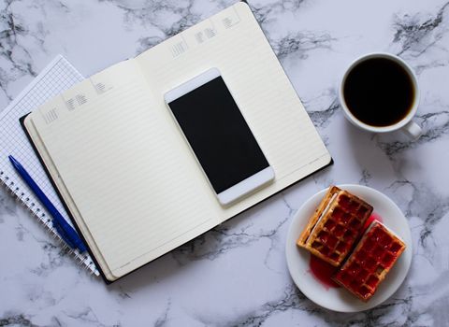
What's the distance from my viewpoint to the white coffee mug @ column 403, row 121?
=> around 100.4 centimeters
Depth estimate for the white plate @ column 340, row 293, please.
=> around 105.1 centimeters
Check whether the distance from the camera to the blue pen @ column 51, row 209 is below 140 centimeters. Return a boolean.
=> true
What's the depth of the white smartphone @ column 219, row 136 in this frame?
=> around 104.7 centimeters
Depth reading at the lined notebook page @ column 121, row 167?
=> around 104.3 centimeters
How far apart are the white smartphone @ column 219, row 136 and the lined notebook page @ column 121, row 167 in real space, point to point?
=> around 11.6 centimeters
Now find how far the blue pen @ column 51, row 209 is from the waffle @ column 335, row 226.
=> around 32.1 centimeters
